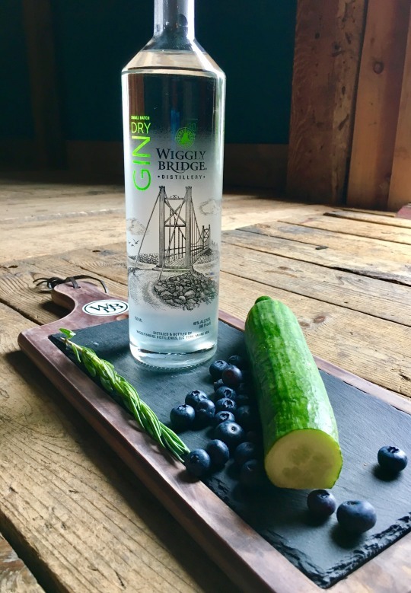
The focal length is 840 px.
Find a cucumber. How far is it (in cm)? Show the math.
Location: (290, 401)
Opposite edges: (264, 296), (313, 488)
Size in the image = √((313 - 264)² + (488 - 296)²) = 198 px
Physical size ≈ 10.3 cm
Depth = focal length · physical size / size in the image = 840 · 10.3 / 198 = 43.7 cm
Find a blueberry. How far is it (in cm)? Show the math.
Location: (356, 516)
Opposite edges: (336, 514), (376, 518)
Size in the image = √((376 - 336)² + (518 - 514)²) = 40 px
Physical size ≈ 1.9 cm
Depth = focal length · physical size / size in the image = 840 · 1.9 / 40 = 39.9 cm
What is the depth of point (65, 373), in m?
0.532
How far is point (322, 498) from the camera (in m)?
0.412
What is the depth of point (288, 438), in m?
0.417
